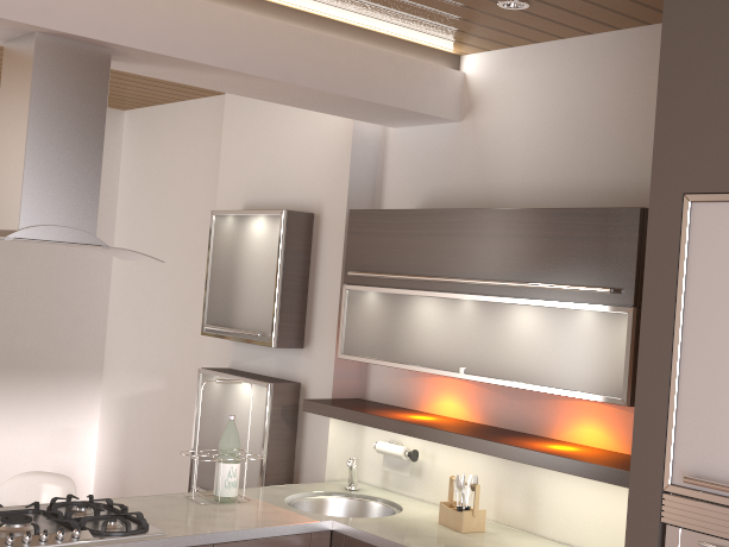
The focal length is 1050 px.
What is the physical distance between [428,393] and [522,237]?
100cm

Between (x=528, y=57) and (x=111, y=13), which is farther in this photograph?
(x=528, y=57)

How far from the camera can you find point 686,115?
8.89 ft

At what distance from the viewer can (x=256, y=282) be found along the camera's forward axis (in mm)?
4694

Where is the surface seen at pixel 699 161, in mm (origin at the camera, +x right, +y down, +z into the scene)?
(854, -286, 2670)

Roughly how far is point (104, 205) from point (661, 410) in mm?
4449

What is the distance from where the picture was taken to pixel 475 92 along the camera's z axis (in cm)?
416

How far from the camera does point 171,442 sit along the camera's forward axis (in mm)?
5772

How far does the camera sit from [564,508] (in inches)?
145

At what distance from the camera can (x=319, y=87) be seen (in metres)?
3.75

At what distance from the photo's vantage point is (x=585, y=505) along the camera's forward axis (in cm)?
361

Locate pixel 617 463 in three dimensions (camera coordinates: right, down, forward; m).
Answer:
(0.79, 0.59, 3.28)

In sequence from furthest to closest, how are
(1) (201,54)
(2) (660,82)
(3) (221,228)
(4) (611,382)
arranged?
1. (3) (221,228)
2. (1) (201,54)
3. (4) (611,382)
4. (2) (660,82)

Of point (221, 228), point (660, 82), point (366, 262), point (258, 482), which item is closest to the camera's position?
point (660, 82)

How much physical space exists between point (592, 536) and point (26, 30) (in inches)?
96.4

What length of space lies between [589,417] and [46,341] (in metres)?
3.70

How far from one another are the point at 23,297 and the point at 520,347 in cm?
363

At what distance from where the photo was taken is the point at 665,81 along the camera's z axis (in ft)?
9.07

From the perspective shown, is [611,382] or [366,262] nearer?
[611,382]

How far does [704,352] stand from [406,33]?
1.84 m

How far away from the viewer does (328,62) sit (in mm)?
3775

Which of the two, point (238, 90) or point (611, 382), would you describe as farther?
point (238, 90)

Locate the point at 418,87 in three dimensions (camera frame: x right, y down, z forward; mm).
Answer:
(206, -717, 4053)
